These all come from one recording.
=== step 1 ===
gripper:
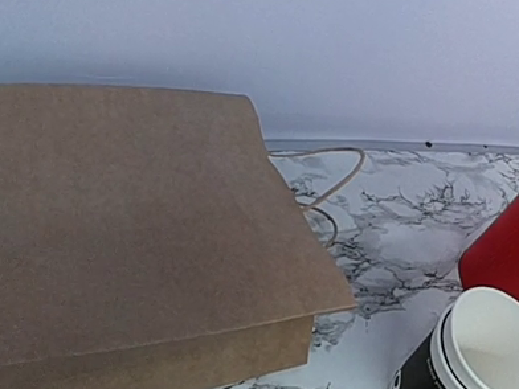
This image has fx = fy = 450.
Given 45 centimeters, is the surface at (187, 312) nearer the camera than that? yes
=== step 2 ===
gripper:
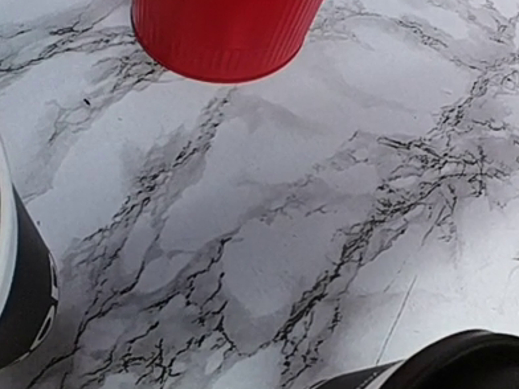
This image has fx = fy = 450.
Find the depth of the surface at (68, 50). around 22.8 centimeters
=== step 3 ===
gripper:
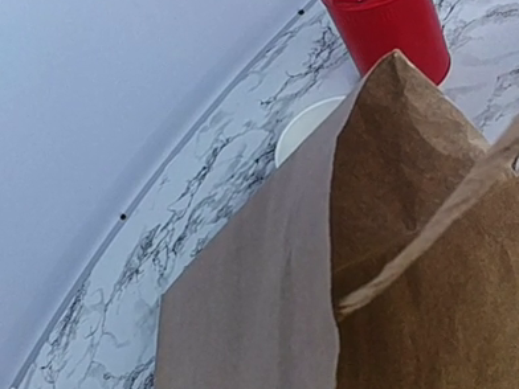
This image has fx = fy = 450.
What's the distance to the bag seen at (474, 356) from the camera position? around 19.4 centimeters
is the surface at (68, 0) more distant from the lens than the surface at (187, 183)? no
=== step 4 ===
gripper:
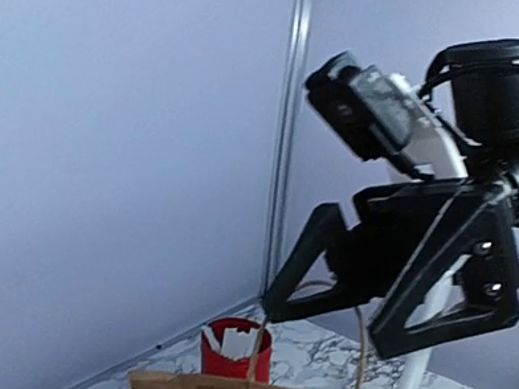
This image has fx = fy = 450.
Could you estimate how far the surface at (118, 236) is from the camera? around 73.3 centimeters
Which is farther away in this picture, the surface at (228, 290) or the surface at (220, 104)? the surface at (228, 290)
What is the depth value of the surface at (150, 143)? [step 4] around 74.4 centimeters
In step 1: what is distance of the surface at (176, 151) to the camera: around 34.3 centimeters
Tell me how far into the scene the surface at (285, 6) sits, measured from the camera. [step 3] around 65.4 centimeters
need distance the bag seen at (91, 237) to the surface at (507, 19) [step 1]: around 53.2 centimeters
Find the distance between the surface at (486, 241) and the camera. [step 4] around 17.1 centimeters
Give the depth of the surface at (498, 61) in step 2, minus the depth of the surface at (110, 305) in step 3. -24.9 centimeters
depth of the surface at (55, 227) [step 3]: around 58.7 centimeters
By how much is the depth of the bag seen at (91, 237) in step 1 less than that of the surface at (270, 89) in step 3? 31.8 centimeters
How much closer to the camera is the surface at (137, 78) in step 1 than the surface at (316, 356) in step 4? 39.2 centimeters
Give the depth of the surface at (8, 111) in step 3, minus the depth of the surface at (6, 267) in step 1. 24.8 centimeters
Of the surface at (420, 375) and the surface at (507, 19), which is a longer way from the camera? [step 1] the surface at (507, 19)
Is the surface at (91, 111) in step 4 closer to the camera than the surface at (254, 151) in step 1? no
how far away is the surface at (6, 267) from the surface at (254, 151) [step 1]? around 21.3 centimeters
